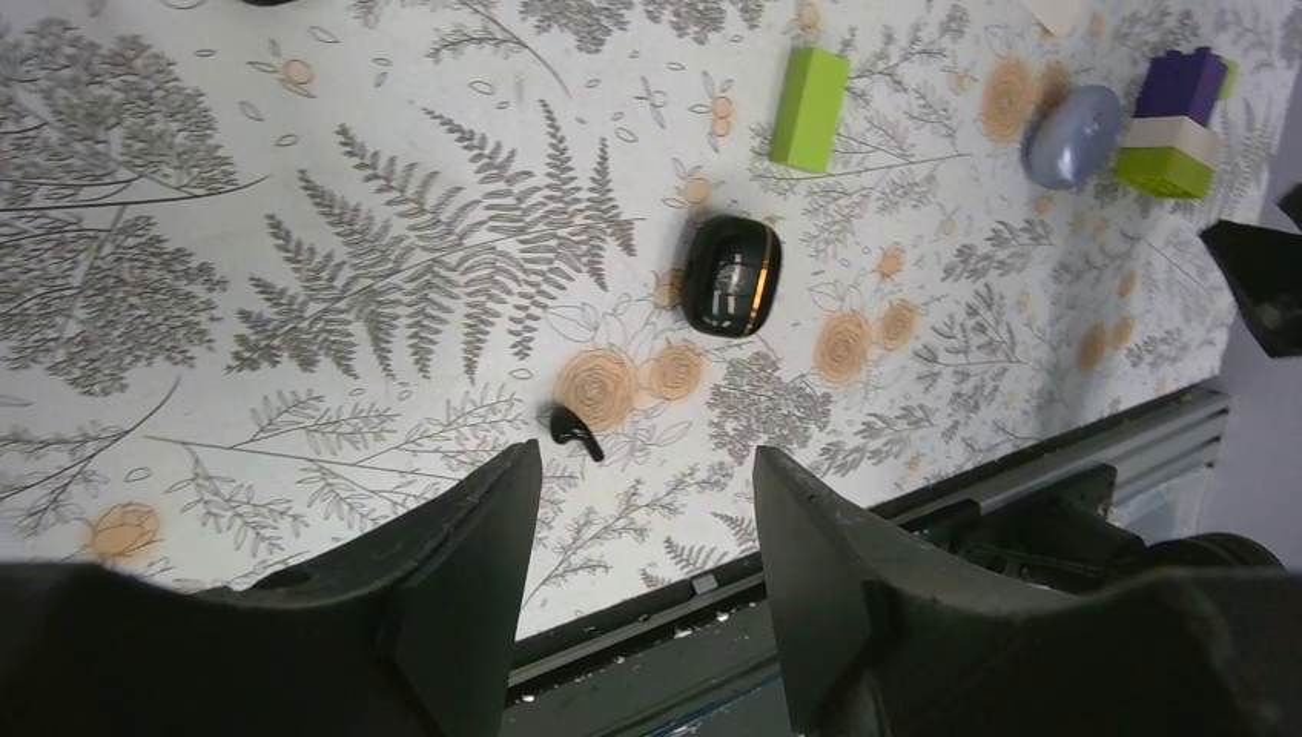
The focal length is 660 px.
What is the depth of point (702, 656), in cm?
36.9
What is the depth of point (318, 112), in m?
0.212
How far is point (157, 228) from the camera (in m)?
0.200
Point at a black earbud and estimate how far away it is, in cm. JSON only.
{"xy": [567, 426], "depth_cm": 27.4}
